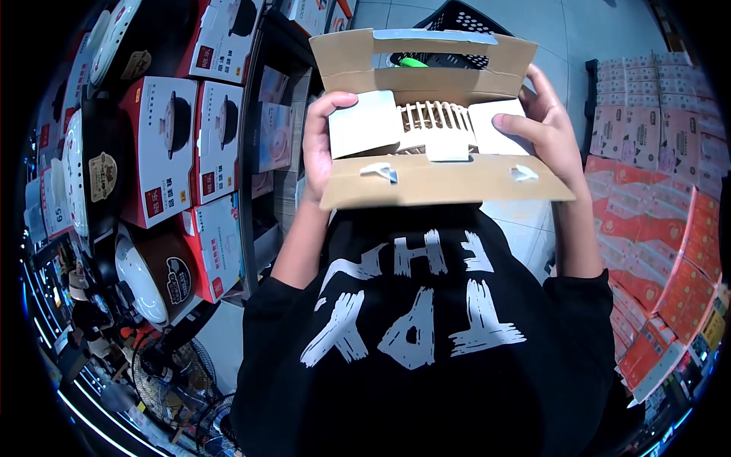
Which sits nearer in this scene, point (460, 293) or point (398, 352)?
point (398, 352)

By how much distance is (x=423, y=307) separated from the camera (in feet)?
0.709

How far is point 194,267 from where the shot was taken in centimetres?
37.5

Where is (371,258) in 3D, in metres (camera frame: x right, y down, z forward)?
(-0.010, 0.034, 0.287)

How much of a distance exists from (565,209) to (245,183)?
0.611 meters

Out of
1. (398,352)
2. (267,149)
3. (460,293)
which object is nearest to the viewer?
(398,352)

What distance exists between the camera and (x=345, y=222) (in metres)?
0.389

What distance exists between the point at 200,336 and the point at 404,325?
3.045ft

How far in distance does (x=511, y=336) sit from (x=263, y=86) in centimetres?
84.8

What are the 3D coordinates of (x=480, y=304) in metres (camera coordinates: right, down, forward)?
(0.098, 0.071, 0.204)

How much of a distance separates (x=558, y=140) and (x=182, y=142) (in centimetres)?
51.1

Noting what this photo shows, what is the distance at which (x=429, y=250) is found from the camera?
28.8 centimetres

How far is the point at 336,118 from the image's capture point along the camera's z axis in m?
0.201

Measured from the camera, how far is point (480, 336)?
175 mm

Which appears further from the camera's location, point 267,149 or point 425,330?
point 267,149

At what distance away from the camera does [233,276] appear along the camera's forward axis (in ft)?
1.624

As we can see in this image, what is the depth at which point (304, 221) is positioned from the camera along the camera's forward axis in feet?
0.960

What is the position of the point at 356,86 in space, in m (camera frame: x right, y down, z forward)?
(-0.021, -0.135, 0.190)

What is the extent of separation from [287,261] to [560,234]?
373 mm

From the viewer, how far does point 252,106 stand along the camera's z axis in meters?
0.437

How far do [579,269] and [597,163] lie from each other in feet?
4.546

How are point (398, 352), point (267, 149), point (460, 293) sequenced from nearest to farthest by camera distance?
point (398, 352)
point (460, 293)
point (267, 149)
